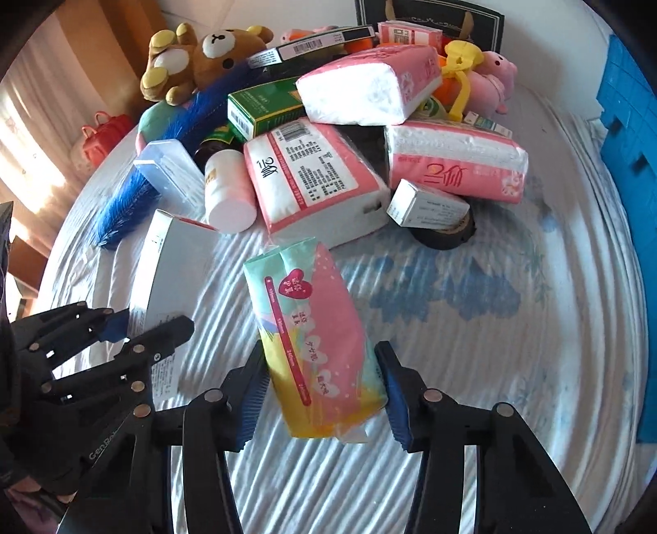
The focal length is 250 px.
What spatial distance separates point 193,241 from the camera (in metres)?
0.129

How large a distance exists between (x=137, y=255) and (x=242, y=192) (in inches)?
6.23

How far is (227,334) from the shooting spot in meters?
0.177

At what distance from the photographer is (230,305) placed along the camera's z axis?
186mm

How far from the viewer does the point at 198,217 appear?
0.763 feet

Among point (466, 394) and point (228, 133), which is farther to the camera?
point (228, 133)

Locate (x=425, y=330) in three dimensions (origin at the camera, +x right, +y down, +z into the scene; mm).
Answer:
(67, 33, 157)

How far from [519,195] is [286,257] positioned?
18.3cm

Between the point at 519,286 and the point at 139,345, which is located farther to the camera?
the point at 519,286

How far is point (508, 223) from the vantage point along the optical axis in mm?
179

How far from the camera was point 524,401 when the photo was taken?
0.120 metres

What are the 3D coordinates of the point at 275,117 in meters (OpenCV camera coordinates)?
(-0.042, -0.142, 0.185)

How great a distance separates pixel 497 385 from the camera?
0.431 ft

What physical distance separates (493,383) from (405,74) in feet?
0.702

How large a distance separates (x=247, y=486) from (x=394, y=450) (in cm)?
10.4

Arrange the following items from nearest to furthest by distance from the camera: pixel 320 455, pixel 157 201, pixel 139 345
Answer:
pixel 139 345, pixel 320 455, pixel 157 201

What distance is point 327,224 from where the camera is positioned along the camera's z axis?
0.535ft

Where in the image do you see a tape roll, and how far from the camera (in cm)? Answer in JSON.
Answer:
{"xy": [448, 238], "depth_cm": 17.0}
